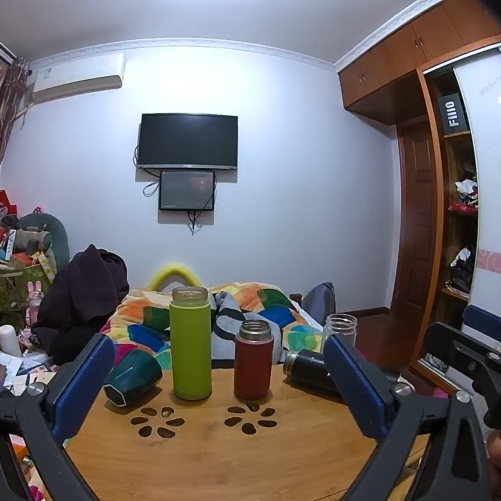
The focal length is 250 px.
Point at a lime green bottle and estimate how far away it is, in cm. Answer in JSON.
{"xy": [190, 343], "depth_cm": 35.6}
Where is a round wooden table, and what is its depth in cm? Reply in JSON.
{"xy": [219, 461], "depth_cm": 23.2}
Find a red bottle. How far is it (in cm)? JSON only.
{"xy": [254, 360], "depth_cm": 35.8}
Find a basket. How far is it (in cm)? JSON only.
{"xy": [11, 278], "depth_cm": 125.6}
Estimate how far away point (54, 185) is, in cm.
164.6
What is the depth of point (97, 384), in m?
0.088
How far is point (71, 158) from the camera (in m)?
1.633
